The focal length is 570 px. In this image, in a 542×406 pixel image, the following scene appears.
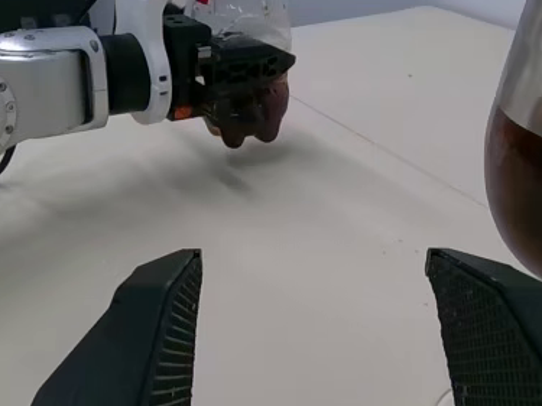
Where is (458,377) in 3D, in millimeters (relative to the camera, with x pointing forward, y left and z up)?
(90, -29, -27)

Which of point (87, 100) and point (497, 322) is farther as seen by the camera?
point (87, 100)

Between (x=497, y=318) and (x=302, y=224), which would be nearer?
(x=497, y=318)

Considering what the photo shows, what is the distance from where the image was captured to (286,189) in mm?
418

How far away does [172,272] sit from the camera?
0.086 metres

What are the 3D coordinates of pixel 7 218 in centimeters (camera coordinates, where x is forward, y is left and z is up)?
(38.0, 17.7, -1.0)

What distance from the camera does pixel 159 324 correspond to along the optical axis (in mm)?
73

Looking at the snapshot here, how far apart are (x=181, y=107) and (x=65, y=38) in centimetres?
8.4

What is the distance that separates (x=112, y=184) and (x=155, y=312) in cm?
36.4

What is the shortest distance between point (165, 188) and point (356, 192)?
139 millimetres

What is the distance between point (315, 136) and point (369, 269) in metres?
0.186

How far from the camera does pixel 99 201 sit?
1.320 feet

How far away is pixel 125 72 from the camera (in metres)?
0.345

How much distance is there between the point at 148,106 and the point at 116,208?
7.8 cm

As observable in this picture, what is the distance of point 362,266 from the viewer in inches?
13.36

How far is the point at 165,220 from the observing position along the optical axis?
384 mm

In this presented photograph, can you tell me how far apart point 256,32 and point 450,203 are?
0.591 ft

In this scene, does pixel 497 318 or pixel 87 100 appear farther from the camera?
pixel 87 100

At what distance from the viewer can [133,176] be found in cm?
43.2

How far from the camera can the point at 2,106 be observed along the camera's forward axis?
29.8cm

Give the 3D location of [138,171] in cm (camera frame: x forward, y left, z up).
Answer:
(44.1, 10.3, 2.6)
